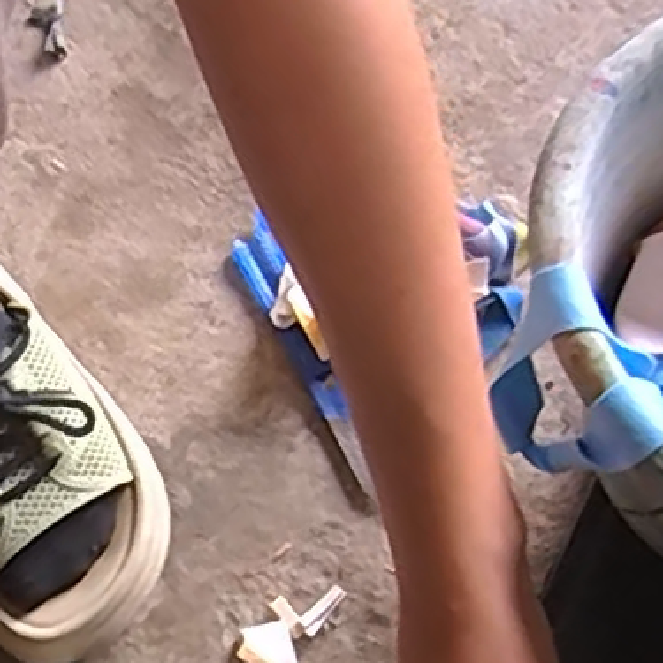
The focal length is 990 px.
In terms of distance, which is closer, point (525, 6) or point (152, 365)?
point (152, 365)

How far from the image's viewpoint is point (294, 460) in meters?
0.524

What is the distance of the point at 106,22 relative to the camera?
0.637 meters

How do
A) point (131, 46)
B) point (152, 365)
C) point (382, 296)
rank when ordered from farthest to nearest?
1. point (131, 46)
2. point (152, 365)
3. point (382, 296)

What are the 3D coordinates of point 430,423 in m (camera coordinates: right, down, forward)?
(0.028, 0.026, 0.286)

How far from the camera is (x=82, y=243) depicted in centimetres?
57.1

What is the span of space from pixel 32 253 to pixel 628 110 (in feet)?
1.130

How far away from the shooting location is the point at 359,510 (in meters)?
0.514

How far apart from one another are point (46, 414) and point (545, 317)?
23.9cm

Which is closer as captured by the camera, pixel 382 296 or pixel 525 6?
pixel 382 296

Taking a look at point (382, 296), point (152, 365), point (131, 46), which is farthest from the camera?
point (131, 46)

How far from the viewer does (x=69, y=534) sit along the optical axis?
1.489 feet

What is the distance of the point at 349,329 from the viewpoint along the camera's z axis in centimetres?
28.5

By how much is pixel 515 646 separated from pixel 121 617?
214 mm

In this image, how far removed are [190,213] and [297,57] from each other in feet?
1.149

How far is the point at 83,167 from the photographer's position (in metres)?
0.594

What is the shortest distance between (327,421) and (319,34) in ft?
1.000

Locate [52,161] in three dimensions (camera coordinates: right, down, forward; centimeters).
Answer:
(-17.2, -10.4, 59.2)

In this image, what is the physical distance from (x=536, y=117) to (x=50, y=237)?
0.308 m

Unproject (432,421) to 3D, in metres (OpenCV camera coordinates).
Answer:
(0.028, 0.025, 0.286)

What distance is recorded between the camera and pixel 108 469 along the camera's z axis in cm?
46.6

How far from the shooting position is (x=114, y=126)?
0.609 meters
